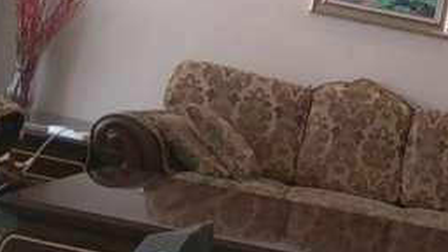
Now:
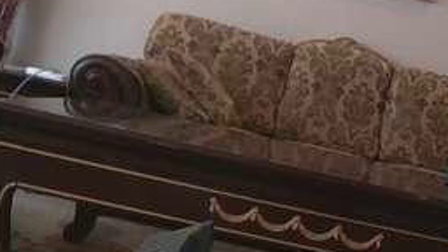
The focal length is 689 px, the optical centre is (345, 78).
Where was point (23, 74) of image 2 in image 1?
[46, 133]
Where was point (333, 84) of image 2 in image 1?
[352, 129]
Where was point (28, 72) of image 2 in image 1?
[51, 131]
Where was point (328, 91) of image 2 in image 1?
[347, 136]
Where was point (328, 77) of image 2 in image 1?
[347, 122]
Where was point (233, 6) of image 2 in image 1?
[251, 50]
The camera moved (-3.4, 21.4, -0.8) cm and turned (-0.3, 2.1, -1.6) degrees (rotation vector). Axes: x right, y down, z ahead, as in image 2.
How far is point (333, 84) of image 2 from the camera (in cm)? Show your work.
Same point in image 1: (352, 129)
Lens distortion: small
With the camera's turn undone = (352, 129) rotated by (0.3, -2.1, 1.6) degrees = (325, 125)
Shift in y = 125 - 84 = 41 px
Pixels from centre = 125 - 78 = 47 px
Depth = (focal length × move down - pixels from centre × move ahead) / shift = (689 × 21.4 - 47 × (-0.8)) / 41 = (14744.6 - (-37.6)) / 41 = 14782.2 / 41 = 360.5 cm
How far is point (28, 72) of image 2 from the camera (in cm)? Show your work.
Same point in image 1: (51, 131)
Lens distortion: small
With the camera's turn undone = (51, 131) rotated by (0.3, -2.1, 1.6) degrees = (19, 120)
Shift in y = 120 - 72 = 48 px
Pixels from centre = 120 - 78 = 42 px
Depth = (focal length × move down - pixels from centre × move ahead) / shift = (689 × 21.4 - 42 × (-0.8)) / 48 = (14744.6 - (-33.6)) / 48 = 14778.2 / 48 = 307.9 cm
